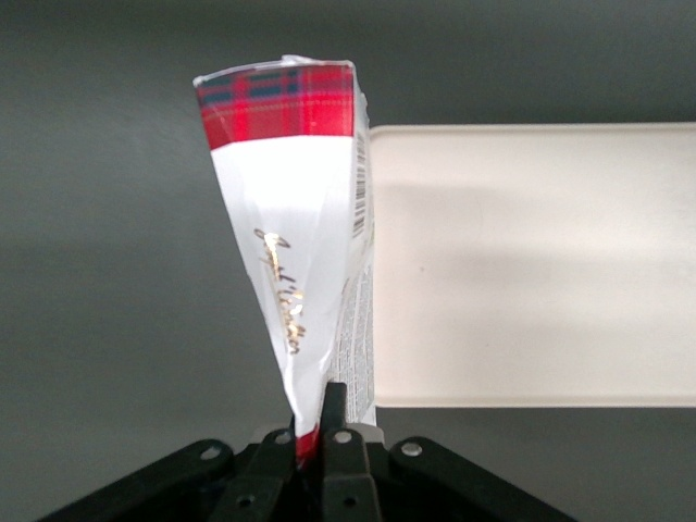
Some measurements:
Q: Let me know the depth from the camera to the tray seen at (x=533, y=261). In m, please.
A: ~0.392 m
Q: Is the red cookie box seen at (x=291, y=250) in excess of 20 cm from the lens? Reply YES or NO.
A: NO
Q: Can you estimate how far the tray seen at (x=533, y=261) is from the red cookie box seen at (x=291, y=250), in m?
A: ~0.335 m
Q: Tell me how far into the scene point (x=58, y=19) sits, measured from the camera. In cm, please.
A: ~36.0 cm
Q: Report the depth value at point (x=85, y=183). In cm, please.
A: ~38.6 cm
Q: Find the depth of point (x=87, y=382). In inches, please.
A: ~16.7 in
